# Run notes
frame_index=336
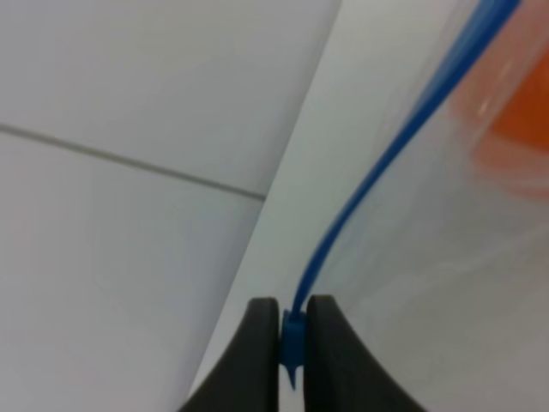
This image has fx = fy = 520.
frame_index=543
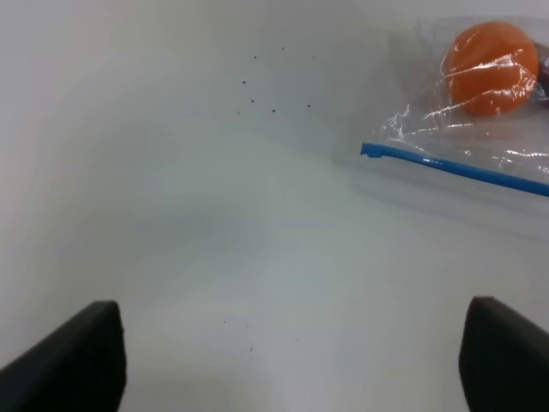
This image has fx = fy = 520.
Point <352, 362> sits 33 centimeters from the camera.
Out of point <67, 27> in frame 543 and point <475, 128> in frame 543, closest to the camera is point <475, 128> in frame 543.
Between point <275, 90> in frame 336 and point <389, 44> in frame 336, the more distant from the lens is point <275, 90> in frame 336.
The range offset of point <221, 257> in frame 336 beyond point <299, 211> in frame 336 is 11 centimeters.
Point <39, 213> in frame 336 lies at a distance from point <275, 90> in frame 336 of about 23 centimeters.
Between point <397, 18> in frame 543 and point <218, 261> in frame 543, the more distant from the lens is point <397, 18> in frame 543.
